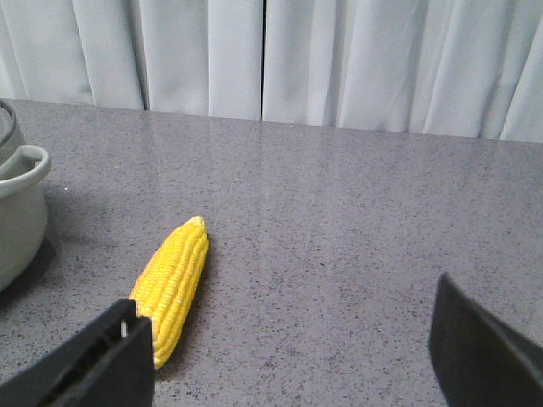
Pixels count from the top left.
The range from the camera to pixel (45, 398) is 7.4 centimeters.
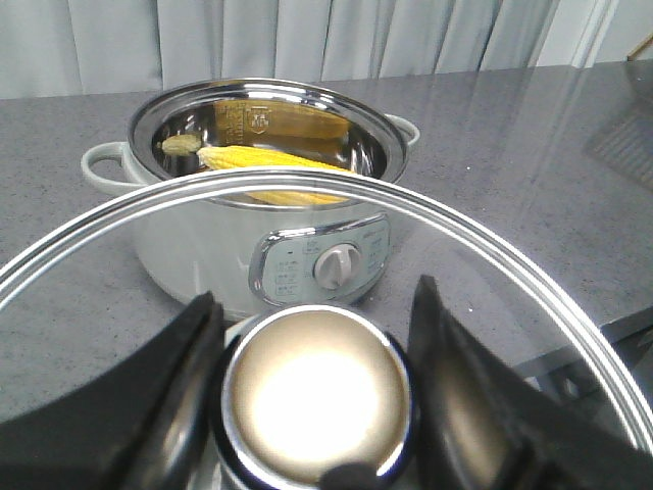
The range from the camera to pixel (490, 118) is 87.2 centimeters.
